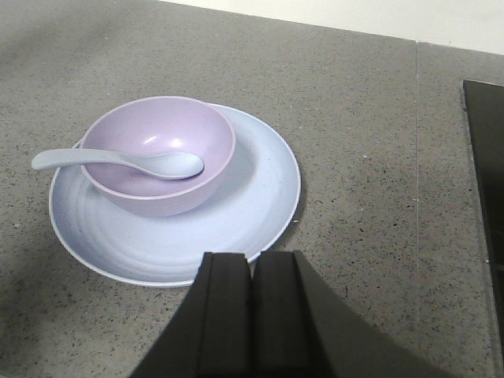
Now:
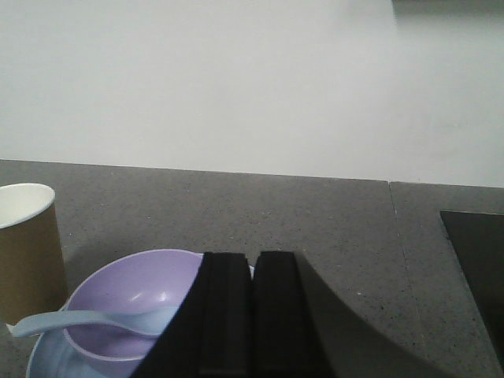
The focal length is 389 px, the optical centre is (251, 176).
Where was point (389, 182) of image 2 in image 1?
[417, 42]
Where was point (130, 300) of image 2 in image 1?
[143, 143]
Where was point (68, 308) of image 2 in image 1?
[83, 146]
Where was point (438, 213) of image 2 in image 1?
[461, 82]
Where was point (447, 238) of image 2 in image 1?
[464, 109]
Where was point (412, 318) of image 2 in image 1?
[411, 183]
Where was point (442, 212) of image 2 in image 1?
[465, 81]
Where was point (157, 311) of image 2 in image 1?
[170, 155]
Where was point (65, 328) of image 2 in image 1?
[82, 165]
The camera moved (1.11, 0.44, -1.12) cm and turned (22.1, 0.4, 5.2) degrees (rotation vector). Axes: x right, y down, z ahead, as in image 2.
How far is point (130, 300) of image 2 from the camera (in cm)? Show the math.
Match in image 1: (143, 143)
Lens distortion: small
Corrected for the turn = (143, 143) rotated by (-22.1, -0.4, -5.2) degrees = (139, 308)
Disparity in x = 139 − 130 = 9 px, too small to triangulate
Depth ≈ 38.9 cm
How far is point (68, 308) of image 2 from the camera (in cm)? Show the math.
Match in image 1: (83, 146)
Lens distortion: small
Corrected for the turn = (83, 146) rotated by (-22.1, -0.4, -5.2) degrees = (75, 317)
Disparity in y = 317 − 308 = 9 px, too small to triangulate
Depth ≈ 33.4 cm
